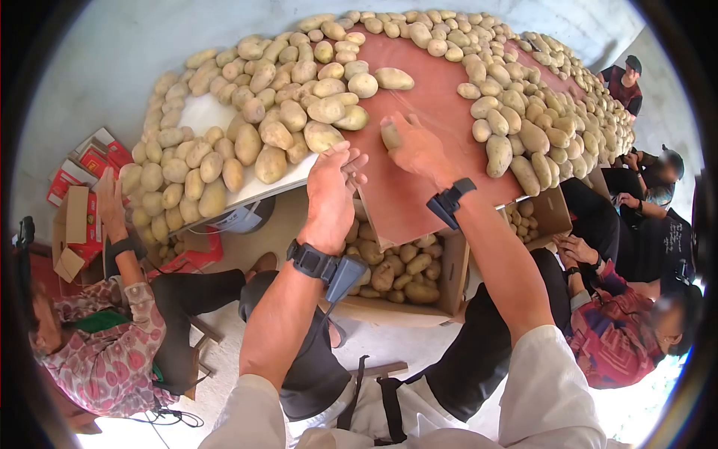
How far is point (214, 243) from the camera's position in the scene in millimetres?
747

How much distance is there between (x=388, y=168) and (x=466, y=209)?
216 mm

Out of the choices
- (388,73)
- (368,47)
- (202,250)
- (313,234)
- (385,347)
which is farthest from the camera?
(385,347)

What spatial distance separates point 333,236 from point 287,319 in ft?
0.424

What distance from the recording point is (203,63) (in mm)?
462

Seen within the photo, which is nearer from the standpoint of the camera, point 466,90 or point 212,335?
point 466,90

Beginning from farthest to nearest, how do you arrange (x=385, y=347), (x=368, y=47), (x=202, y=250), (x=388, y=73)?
(x=385, y=347), (x=202, y=250), (x=368, y=47), (x=388, y=73)

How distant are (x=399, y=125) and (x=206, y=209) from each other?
41.4cm

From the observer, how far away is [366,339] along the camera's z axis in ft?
2.555

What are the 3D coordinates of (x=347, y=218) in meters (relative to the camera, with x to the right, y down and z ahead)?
(-0.017, -0.013, 0.312)

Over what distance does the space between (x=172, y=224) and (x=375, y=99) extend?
566 millimetres

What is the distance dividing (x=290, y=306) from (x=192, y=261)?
0.605 meters

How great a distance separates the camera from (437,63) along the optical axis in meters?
0.535

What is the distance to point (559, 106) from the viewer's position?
0.415m

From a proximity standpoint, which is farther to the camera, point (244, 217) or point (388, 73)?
point (244, 217)

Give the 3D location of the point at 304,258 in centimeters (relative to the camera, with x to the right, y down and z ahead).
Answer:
(-6.8, 3.9, 27.7)

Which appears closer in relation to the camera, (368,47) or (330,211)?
(330,211)

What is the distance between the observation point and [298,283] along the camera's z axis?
283mm

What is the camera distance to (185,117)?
472mm

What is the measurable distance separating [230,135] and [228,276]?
497mm

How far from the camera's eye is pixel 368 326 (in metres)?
0.780

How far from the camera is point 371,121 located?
0.467m

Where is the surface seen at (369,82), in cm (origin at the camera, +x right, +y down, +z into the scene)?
(2.1, -31.7, 43.0)
